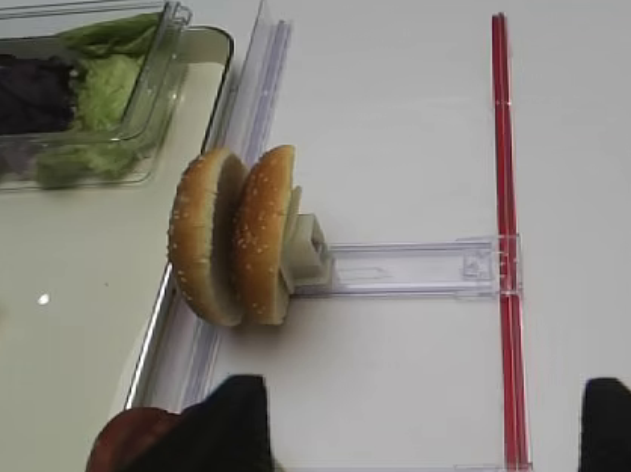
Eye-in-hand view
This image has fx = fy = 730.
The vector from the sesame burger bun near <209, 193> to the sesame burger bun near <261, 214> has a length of 25 millimetres.
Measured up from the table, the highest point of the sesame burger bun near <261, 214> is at 84 millimetres.
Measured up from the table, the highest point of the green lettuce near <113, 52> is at 47 millimetres.
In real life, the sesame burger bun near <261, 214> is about 84 millimetres long.
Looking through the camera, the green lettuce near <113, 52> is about 514 millimetres away.
